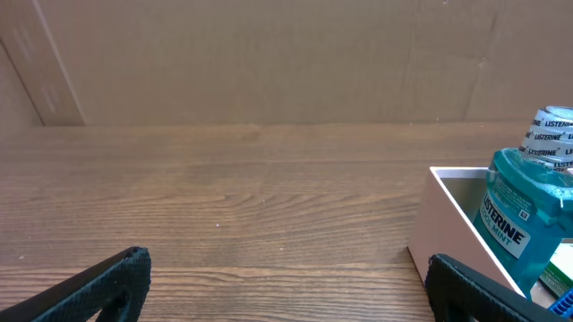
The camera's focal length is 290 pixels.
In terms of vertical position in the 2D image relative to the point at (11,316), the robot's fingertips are further up.
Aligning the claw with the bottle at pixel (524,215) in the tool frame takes 167 millimeters to the right and 50 millimeters down.
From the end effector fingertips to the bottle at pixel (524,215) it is 198 millimeters.
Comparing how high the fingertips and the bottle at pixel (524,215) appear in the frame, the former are lower.
